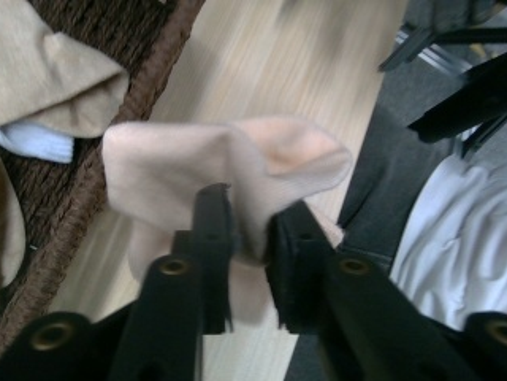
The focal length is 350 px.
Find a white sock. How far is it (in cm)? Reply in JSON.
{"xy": [22, 137], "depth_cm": 20.2}
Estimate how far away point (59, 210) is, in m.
0.21
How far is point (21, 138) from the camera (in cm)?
20.2
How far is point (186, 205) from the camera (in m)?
0.13
